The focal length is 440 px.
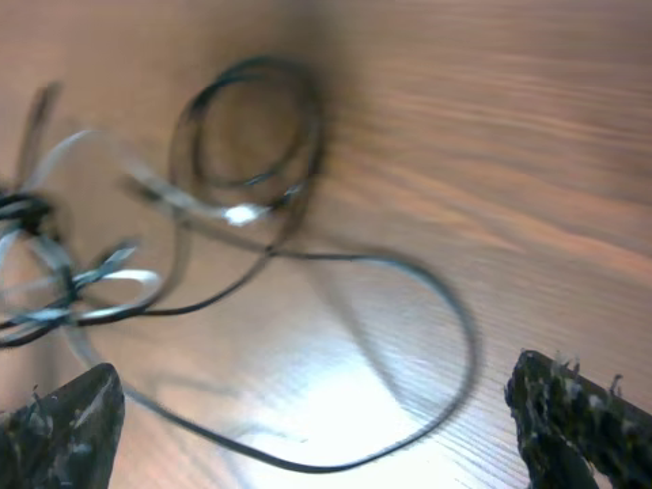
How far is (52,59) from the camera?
1.766 ft

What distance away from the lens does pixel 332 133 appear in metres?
0.357

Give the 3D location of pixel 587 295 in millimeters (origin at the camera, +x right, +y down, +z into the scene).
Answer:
(157, 31, 272)

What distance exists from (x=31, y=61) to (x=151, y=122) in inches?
10.28

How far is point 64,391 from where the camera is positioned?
74mm

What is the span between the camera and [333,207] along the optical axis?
349 millimetres

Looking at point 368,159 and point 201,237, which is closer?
point 368,159

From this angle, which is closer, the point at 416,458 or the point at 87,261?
the point at 416,458

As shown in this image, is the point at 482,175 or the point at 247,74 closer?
the point at 482,175

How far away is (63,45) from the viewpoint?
1.745ft

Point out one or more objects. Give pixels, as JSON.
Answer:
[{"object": "white cable", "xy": [78, 140]}]

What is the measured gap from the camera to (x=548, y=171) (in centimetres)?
28.9

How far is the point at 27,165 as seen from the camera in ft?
1.741

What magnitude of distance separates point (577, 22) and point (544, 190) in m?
0.113

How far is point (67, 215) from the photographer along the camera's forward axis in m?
0.487

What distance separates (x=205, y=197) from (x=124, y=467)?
0.268 m

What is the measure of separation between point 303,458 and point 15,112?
565 mm

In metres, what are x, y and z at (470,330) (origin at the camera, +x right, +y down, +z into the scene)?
(0.095, 0.057, 0.297)
